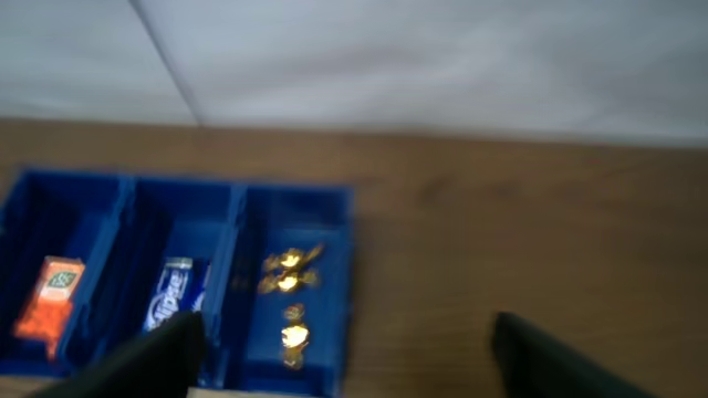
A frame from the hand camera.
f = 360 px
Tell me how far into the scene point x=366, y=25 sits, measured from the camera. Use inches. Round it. 12 inches
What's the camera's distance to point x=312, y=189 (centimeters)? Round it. 32 centimeters
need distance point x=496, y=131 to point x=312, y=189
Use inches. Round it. 10 inches
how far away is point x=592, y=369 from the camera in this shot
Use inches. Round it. 3 inches
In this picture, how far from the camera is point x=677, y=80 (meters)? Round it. 0.35 meters
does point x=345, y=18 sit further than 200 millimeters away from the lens yes
